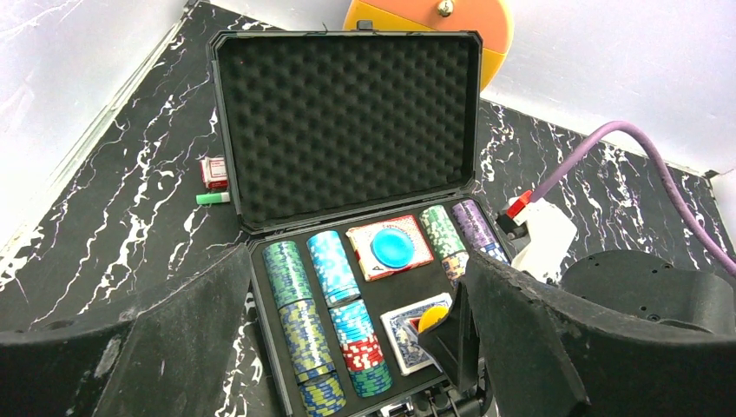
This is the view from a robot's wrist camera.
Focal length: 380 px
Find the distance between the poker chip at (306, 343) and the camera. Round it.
37 cm
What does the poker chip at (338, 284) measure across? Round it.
4 cm
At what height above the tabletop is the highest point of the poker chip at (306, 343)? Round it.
7 cm
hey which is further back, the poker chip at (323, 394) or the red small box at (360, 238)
the red small box
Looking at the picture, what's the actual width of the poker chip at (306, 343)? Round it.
4 cm
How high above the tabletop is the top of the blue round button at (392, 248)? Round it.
7 cm
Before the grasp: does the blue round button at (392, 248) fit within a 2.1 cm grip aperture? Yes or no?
no
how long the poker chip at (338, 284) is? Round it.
8 cm
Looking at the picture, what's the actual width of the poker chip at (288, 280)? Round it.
4 cm
